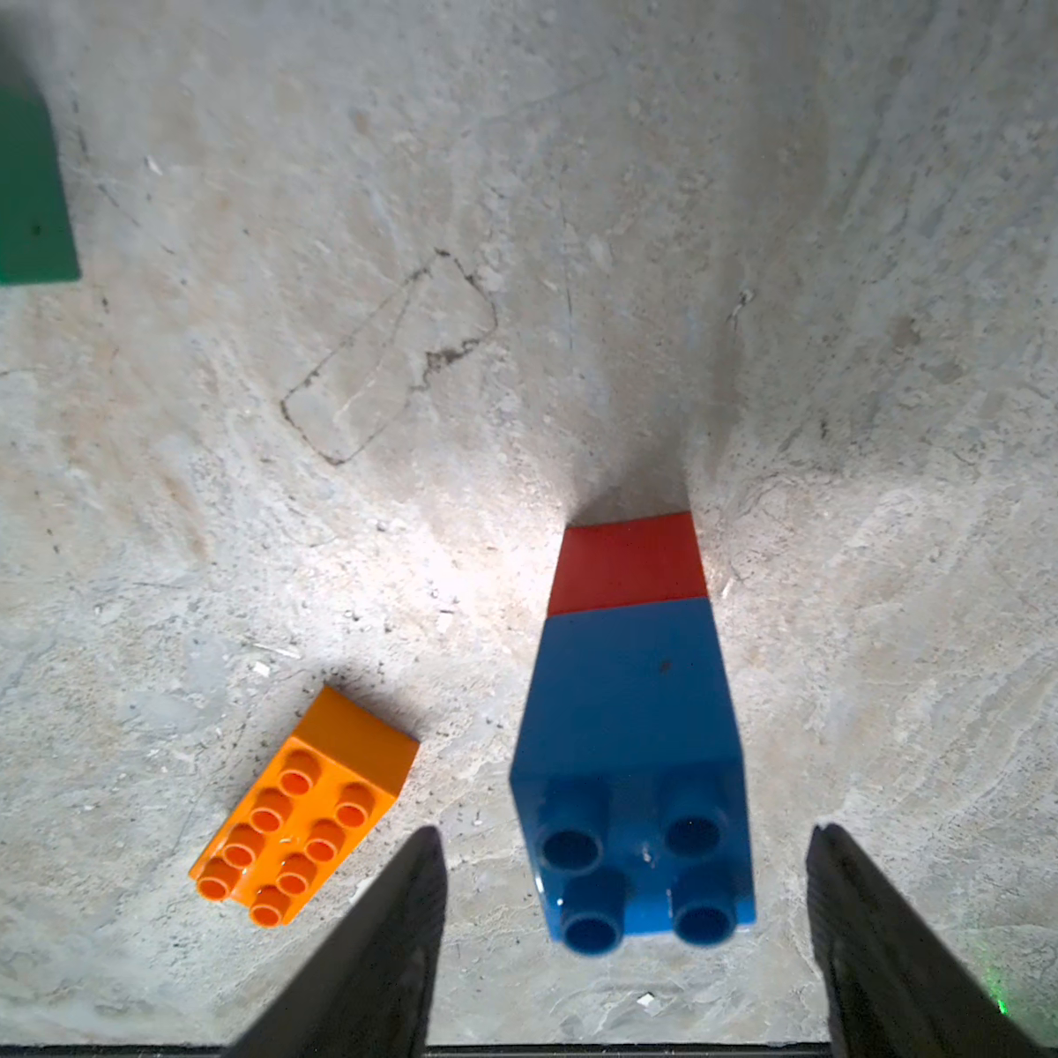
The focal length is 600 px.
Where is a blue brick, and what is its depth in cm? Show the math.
Location: (629, 755)
Edge pixels: (512, 790), (743, 767)
Span in pixels = √((743 - 512)² + (790 - 767)²) = 232 px
Physical span ≈ 3.1 cm
Distance = focal length × physical span / span in pixels = 600 × 3.1 / 232 = 8.0 cm
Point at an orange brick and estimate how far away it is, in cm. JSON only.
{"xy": [329, 787], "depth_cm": 15.7}
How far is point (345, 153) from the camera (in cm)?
11.9
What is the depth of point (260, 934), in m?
0.208
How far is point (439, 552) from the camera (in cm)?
15.2
